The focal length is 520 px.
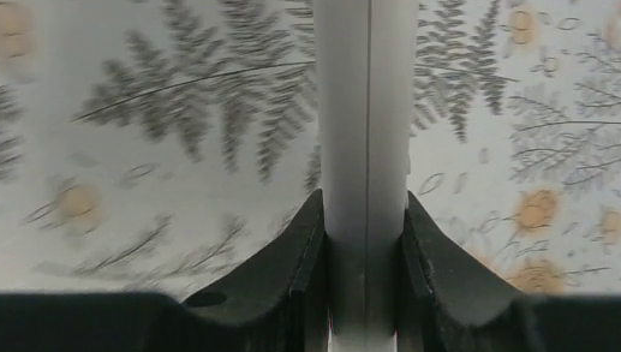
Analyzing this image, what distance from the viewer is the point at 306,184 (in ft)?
0.645

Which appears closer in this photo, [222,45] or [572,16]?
[222,45]

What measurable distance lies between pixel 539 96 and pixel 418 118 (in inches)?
2.26

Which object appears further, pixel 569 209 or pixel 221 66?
pixel 569 209

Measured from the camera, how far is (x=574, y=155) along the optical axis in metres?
0.222

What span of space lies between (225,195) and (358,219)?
9.8cm

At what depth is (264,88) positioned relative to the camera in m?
0.185

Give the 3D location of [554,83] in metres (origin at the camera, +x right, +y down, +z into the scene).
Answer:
(0.105, -0.040, 0.211)

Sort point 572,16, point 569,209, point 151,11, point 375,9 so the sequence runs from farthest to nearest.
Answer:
point 569,209
point 572,16
point 151,11
point 375,9

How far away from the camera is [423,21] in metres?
0.191

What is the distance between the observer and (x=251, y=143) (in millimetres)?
189

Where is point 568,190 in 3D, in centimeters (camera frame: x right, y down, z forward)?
(11.8, 0.7, 22.6)

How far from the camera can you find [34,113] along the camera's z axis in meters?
0.171

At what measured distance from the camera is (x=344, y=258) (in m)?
0.108

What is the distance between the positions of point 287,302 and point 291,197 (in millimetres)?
121

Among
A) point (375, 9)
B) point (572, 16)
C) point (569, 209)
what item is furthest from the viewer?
point (569, 209)

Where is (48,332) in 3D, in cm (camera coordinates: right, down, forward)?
(-1.6, 1.0, 3.5)

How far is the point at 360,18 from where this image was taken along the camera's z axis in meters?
0.078

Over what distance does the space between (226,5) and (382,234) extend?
0.354 ft

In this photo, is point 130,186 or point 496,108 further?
point 496,108

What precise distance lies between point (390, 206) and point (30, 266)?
0.447ft

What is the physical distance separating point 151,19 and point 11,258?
0.090 meters

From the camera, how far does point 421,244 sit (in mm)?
100
